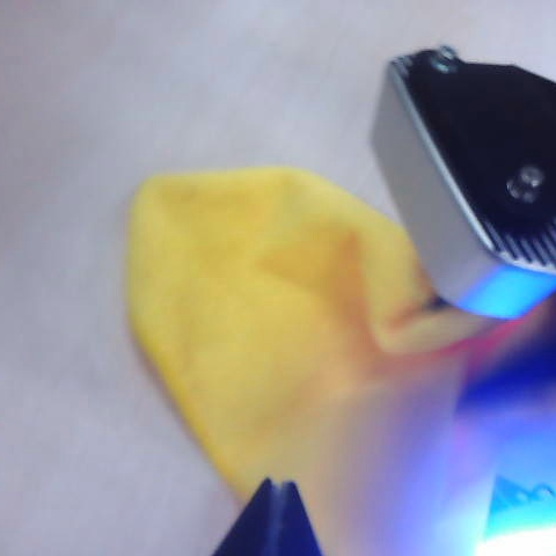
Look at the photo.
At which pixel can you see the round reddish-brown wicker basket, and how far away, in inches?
Not visible
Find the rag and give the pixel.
(262, 336)
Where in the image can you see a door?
No door in view
